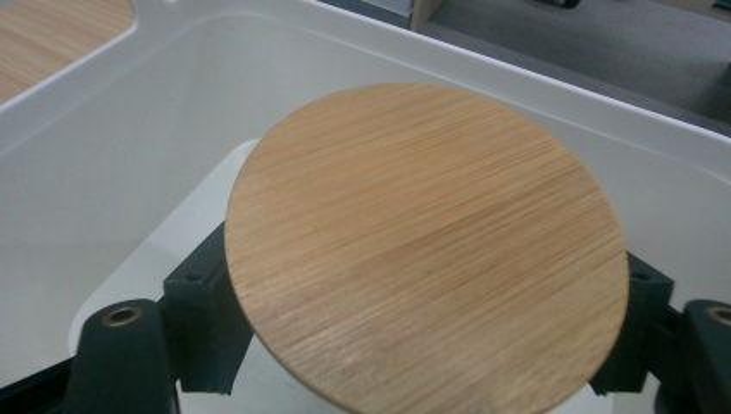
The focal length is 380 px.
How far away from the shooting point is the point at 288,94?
0.684 ft

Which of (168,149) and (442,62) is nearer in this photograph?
(442,62)

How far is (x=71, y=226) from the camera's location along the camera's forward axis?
0.509 ft

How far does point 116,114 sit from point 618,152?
20.9 cm

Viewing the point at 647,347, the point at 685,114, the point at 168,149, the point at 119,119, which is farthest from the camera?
the point at 685,114

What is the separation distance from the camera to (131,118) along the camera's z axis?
16.3cm

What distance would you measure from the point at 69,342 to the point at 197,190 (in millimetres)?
94

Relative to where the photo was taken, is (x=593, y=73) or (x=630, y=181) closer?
(x=630, y=181)

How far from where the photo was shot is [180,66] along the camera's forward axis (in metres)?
0.176

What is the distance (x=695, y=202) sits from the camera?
0.150 m

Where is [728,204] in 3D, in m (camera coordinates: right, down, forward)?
(0.140, -0.001, 0.143)

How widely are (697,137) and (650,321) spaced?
0.108m

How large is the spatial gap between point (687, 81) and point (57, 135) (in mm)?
1837

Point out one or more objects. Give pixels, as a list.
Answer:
- round wooden disc (426, 250)

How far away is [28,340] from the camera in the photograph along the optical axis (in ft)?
0.487

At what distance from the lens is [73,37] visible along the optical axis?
0.293 m

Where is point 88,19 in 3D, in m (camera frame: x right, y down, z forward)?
(-0.228, -0.156, 0.308)

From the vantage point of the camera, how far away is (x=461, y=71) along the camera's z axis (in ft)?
0.527
